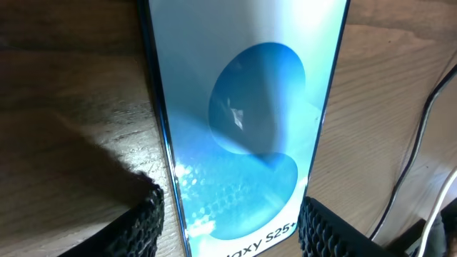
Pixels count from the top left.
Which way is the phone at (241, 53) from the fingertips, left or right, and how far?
Right by 0.2 in.
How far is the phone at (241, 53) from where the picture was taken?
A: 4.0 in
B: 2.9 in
B
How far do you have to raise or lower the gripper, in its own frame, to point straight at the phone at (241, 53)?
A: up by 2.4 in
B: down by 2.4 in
A
